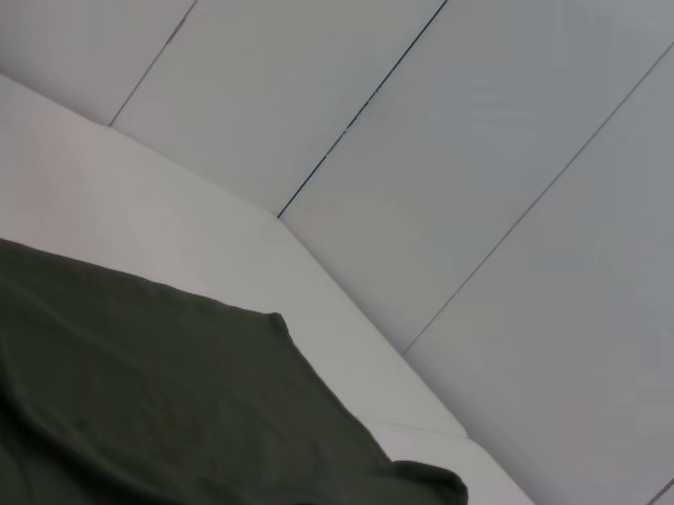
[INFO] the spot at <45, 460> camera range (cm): 33.5
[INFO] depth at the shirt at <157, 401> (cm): 44.9
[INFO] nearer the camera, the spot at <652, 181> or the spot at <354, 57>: spot at <652, 181>
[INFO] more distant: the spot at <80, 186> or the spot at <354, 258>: spot at <354, 258>
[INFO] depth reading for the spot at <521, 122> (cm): 106.9
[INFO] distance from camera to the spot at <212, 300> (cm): 66.9
